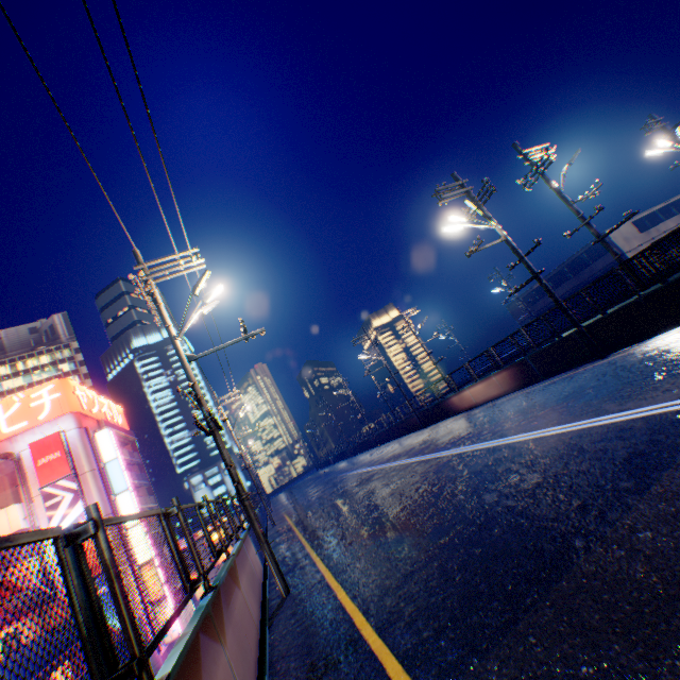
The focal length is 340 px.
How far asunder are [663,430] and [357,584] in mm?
5300

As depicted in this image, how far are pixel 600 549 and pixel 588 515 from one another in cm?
73

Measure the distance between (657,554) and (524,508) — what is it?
2230mm

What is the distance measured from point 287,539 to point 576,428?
11864 mm

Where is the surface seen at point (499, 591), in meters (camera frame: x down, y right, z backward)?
(2.66, 1.69, -3.60)

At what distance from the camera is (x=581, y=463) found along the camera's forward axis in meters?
5.38

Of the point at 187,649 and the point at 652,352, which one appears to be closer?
the point at 187,649

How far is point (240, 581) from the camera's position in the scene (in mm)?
6355

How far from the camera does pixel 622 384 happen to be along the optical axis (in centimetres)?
827

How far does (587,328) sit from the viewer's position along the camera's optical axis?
13391 millimetres

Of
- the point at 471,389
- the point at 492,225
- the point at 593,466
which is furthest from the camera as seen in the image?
the point at 471,389

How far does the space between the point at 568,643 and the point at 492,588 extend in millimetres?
1199

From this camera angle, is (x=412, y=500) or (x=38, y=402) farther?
(x=38, y=402)

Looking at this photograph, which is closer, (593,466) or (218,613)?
(218,613)

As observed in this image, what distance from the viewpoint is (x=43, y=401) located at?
33938 mm

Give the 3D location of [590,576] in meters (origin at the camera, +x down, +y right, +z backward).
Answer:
(2.15, 2.28, -3.10)

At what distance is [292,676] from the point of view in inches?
168

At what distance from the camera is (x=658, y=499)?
3562 millimetres

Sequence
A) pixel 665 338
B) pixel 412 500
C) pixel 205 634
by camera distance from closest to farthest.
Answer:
1. pixel 205 634
2. pixel 412 500
3. pixel 665 338

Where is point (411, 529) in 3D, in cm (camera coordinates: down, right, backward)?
(383, 145, -688)

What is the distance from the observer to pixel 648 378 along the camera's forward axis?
7.52 m

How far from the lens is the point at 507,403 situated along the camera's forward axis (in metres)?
15.6

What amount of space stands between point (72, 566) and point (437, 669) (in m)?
3.14
